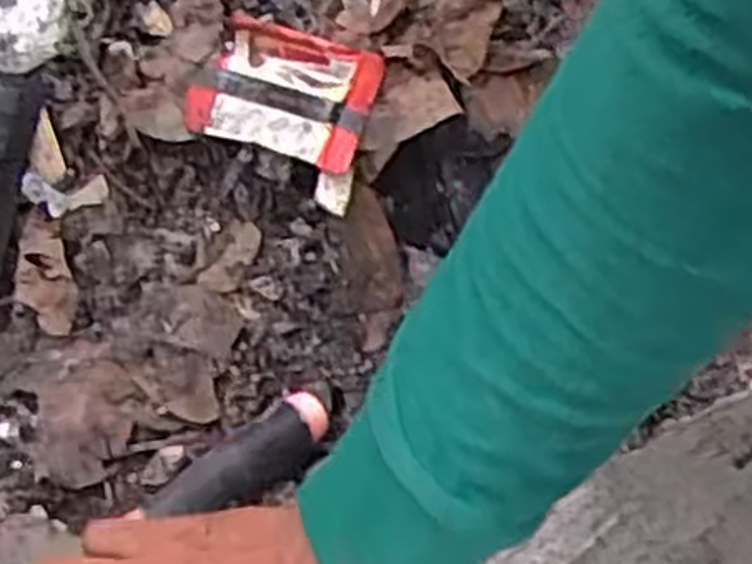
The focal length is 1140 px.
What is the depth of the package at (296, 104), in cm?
61.8
